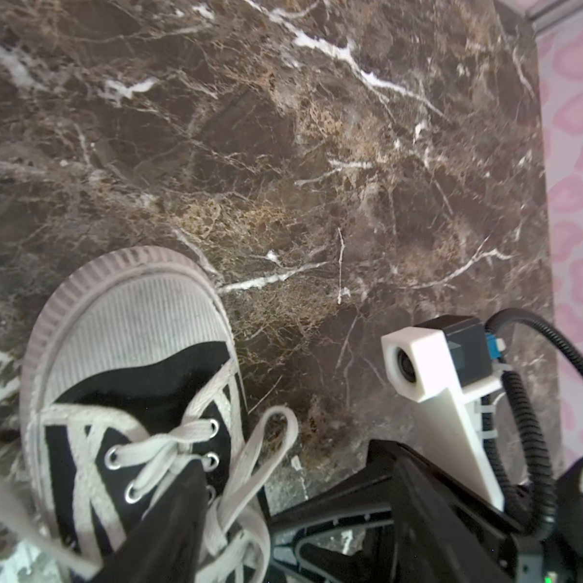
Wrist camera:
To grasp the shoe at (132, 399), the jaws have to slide left.
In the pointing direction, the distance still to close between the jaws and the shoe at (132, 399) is 4.7 cm.
